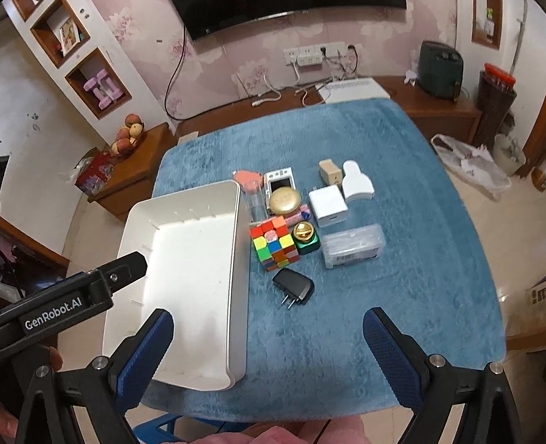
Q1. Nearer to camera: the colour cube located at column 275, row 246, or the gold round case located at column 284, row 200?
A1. The colour cube.

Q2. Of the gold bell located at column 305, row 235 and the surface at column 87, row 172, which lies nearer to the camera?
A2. The gold bell located at column 305, row 235.

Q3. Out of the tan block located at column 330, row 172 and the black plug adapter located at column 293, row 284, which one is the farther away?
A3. The tan block.

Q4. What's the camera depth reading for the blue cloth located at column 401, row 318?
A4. 28.7 cm.

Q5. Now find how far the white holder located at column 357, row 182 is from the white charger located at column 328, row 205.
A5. 7.4 cm.

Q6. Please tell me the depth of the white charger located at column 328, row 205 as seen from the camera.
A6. 38.1 cm.

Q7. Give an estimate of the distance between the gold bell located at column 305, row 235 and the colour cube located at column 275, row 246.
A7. 4.9 cm.

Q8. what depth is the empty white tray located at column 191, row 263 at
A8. 42.2 cm.

